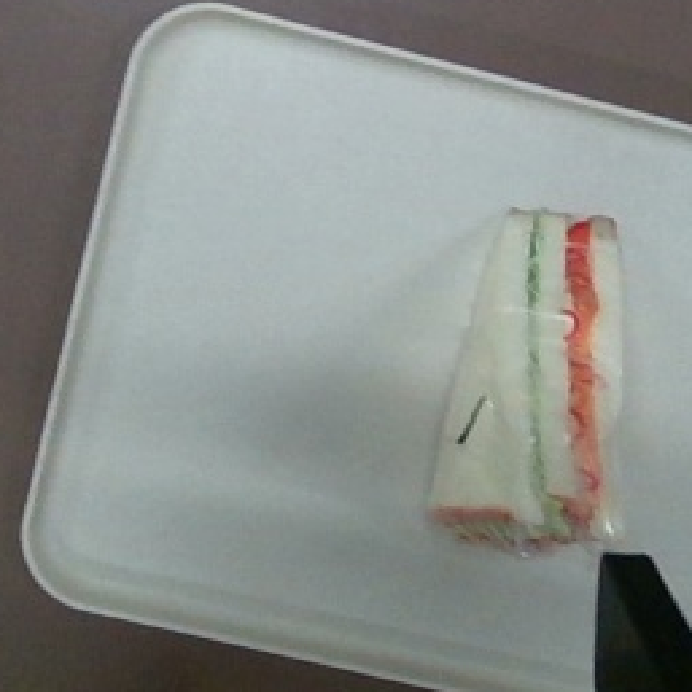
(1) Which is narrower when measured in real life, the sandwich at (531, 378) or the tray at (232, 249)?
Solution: sandwich
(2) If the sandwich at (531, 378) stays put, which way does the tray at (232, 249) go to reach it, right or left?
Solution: right
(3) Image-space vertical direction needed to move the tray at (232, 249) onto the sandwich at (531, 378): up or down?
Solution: down
